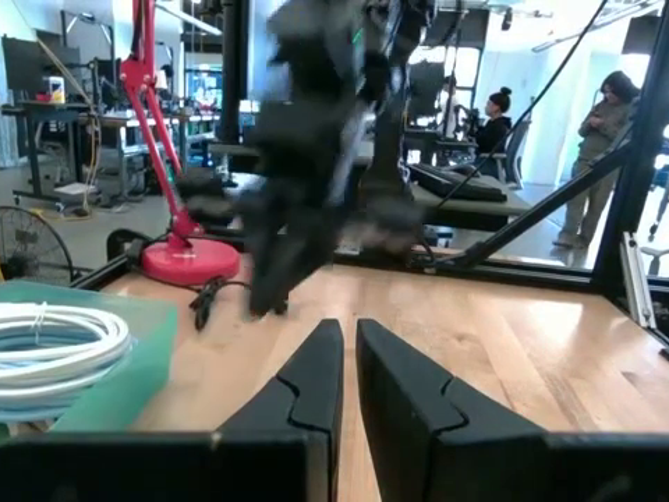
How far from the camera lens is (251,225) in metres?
0.30

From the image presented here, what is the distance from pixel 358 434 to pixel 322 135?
24.1 centimetres

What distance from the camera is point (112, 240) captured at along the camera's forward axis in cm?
71.4

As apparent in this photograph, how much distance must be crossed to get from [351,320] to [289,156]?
32.6 cm

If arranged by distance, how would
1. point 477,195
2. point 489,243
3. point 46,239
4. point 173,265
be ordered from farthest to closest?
point 46,239, point 477,195, point 489,243, point 173,265

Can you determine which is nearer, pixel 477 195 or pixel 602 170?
pixel 602 170

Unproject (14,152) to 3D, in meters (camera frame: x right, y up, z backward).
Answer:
(-3.388, 1.042, -4.523)

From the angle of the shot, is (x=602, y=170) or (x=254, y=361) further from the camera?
(x=602, y=170)

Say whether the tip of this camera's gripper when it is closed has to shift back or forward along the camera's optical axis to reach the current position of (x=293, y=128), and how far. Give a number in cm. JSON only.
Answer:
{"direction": "forward", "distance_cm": 16.7}

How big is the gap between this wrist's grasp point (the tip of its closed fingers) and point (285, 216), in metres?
0.20

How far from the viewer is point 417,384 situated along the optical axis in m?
0.07

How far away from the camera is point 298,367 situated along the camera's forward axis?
78 mm

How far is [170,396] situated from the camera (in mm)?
389

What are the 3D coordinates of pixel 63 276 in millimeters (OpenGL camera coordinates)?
(-1360, -129, -2161)

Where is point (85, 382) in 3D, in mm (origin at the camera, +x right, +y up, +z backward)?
(-168, -89, -291)

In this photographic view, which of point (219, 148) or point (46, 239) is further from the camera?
point (46, 239)

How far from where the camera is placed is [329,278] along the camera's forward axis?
71.0cm

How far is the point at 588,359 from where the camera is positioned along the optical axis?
534mm

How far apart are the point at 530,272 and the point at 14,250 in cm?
229.1

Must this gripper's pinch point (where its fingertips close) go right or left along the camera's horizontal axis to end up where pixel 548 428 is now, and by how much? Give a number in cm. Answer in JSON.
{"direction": "right", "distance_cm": 18.4}

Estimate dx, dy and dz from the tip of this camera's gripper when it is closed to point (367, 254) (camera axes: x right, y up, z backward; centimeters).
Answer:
(5.2, 1.4, -66.7)

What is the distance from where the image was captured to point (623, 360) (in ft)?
1.77

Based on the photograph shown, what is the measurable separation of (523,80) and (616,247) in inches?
163.66

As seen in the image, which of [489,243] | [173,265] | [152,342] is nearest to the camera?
[152,342]

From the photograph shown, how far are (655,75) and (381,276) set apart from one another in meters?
0.47

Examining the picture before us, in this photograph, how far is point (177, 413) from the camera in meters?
0.37

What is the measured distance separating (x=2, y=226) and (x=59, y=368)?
229.6 cm
